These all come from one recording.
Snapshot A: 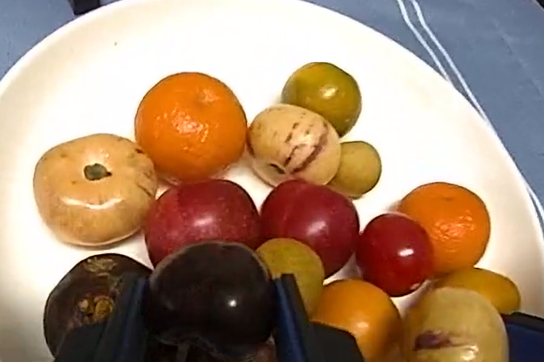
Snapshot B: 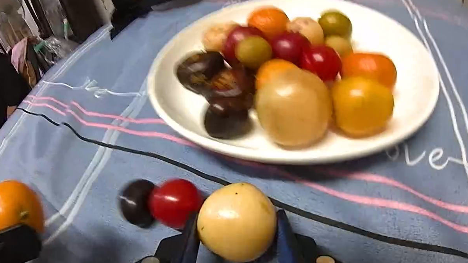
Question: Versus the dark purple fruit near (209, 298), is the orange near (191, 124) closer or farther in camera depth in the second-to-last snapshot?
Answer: farther

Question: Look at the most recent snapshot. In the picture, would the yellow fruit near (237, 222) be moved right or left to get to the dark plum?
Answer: left

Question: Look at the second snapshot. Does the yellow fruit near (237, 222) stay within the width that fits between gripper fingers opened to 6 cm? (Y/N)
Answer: Y

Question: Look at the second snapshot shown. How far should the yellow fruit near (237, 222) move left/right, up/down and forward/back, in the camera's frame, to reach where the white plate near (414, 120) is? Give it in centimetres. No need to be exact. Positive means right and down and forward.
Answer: (10, -5, 1)

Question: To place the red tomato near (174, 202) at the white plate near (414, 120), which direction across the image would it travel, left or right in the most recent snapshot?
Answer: right

